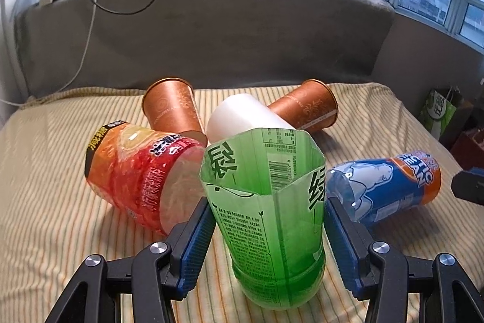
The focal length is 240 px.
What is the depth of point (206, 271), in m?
0.166
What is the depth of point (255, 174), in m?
0.137
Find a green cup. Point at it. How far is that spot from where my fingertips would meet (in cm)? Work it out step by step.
Where the fingertips would meet: at (270, 203), depth ~ 13.1 cm
Green cup: at (262, 179), depth ~ 13.9 cm
Forward = object depth - fingertip depth = 13.9 - 13.1 = 0.8 cm
Right of the fingertips ~ -0.4 cm
Down from the fingertips ~ -1.2 cm
Straight-line distance = sqrt(forward**2 + right**2 + down**2) = sqrt(0.8**2 + (-0.4)**2 + (-1.2)**2) = 1.5 cm
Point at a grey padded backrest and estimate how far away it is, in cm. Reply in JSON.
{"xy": [216, 30], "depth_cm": 37.5}
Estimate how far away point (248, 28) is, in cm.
39.1
